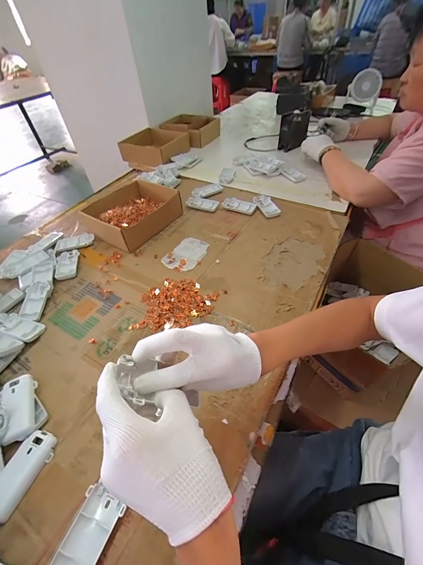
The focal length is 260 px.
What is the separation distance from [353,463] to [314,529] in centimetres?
10.9

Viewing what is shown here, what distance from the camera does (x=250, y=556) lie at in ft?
1.55

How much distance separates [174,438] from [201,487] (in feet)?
0.12

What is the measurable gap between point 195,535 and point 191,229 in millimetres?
593

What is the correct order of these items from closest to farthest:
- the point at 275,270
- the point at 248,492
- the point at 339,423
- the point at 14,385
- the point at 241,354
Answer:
the point at 241,354 → the point at 248,492 → the point at 14,385 → the point at 275,270 → the point at 339,423

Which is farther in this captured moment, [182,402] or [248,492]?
[248,492]

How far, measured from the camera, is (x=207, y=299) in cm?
52.0

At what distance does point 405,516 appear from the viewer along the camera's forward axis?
0.30m

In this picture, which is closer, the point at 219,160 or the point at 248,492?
the point at 248,492

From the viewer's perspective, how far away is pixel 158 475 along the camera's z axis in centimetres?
18.1

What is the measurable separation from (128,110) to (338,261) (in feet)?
3.29

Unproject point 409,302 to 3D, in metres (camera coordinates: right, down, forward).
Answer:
(0.256, 0.026, 0.335)

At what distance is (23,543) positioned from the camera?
0.980ft

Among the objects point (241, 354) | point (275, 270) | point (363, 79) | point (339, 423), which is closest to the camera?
point (241, 354)

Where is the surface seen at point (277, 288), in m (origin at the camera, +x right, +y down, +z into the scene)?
(0.137, 0.013, 0.539)

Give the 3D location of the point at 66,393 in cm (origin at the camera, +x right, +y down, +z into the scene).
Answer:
(-23.1, 17.7, 41.5)

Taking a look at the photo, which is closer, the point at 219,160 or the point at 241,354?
the point at 241,354

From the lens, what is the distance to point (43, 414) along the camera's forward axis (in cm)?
38.8

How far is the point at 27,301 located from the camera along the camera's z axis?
53.0 centimetres

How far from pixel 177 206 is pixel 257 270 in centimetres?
29.3

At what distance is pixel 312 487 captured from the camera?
0.41 metres

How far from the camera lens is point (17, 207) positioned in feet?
7.05

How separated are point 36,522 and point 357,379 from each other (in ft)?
2.30
